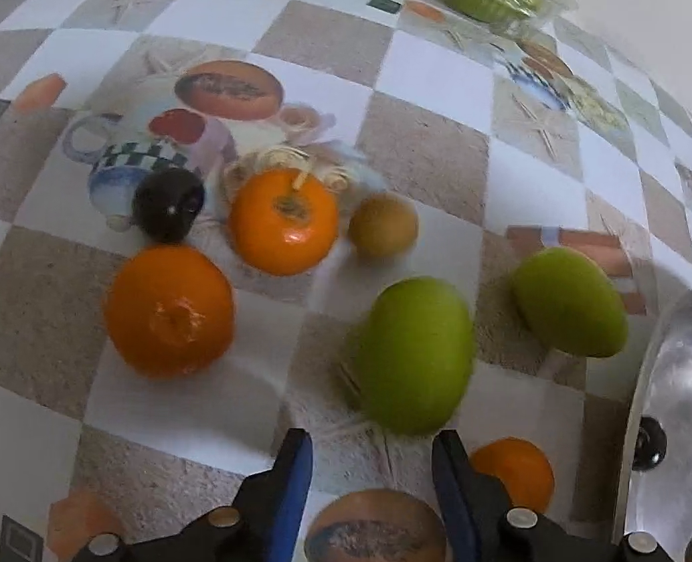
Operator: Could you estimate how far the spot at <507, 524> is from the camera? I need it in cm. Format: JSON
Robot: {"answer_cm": 6.8}
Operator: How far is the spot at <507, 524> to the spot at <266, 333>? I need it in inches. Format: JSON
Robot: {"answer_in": 3.9}
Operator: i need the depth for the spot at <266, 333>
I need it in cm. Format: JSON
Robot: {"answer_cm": 14.2}
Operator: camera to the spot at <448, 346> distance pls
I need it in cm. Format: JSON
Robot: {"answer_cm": 12.1}
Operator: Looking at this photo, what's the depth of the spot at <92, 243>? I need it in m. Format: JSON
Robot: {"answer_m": 0.137}
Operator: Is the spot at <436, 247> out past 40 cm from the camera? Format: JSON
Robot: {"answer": false}
